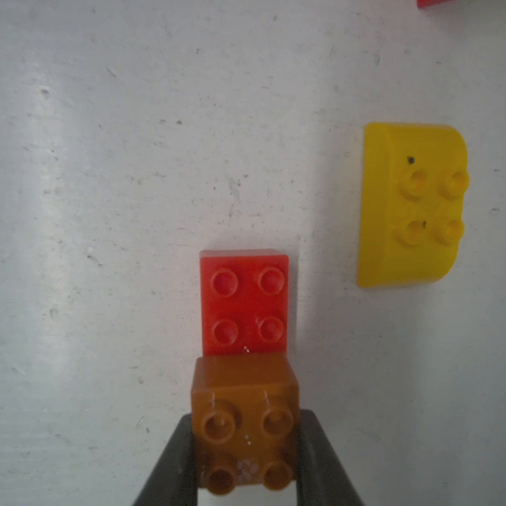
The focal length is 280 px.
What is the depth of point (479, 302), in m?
0.142
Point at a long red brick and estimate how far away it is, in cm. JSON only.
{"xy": [245, 302], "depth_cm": 9.6}
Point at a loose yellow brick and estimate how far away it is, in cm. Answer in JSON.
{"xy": [412, 206], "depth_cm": 10.5}
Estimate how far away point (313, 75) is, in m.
0.113
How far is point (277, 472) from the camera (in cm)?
8.2
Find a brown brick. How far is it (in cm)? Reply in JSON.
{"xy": [245, 420], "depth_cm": 8.1}
